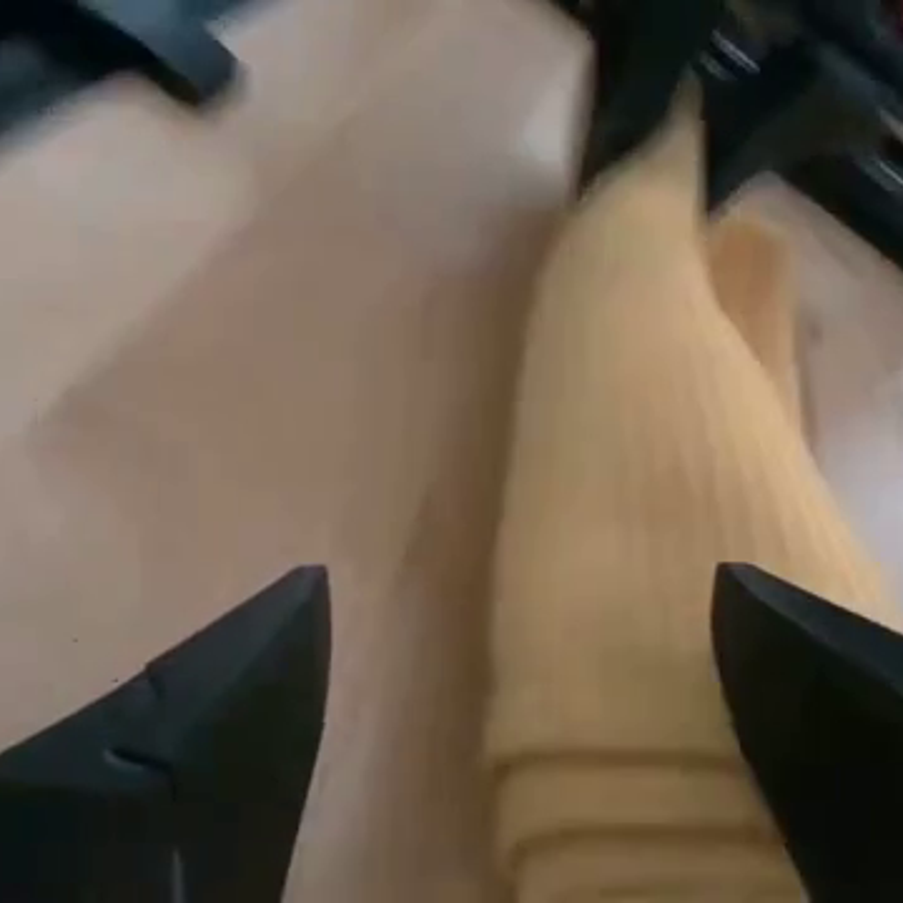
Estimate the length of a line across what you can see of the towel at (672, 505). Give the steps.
Actual span ≈ 6.3 cm
Endpoints: (505, 497), (840, 515)
Apparent span = √((840 − 505)² + (515 − 497)²) = 335 px
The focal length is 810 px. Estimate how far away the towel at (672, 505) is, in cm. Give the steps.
Distance from the camera = focal length × actual span / apparent span = 810 × 6.3 / 335 = 15.2 cm
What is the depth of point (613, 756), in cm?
11.6
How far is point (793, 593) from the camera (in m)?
0.10
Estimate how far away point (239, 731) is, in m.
0.07
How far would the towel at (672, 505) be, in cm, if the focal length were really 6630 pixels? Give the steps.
Distance from the camera = focal length × actual span / apparent span = 6630 × 6.3 / 335 = 124.7 cm
